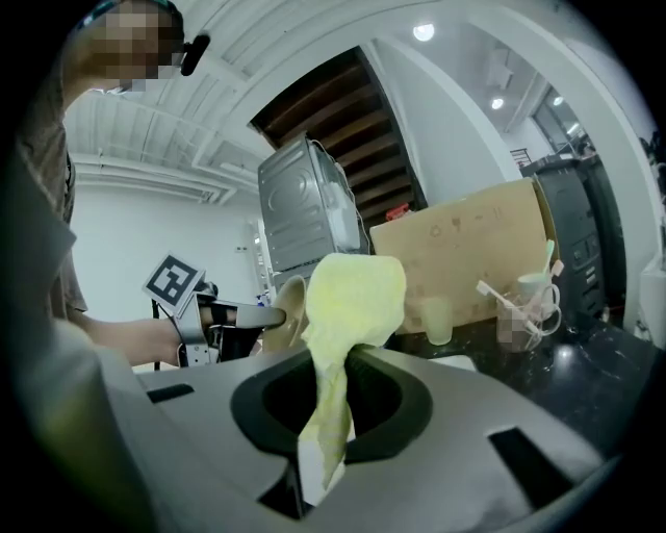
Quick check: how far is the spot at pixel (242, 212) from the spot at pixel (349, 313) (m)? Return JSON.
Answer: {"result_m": 2.94}
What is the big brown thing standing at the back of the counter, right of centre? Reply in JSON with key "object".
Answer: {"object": "cardboard box"}
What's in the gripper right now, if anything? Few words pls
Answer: a pale yellow, limp cloth-like item
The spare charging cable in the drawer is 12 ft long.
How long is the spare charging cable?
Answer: The spare charging cable is 12 ft long.
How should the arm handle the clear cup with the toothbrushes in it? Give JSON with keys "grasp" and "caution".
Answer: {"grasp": "grip the cup body gently and keep it upright", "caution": "avoid knocking the toothbrushes sticking out of the top"}
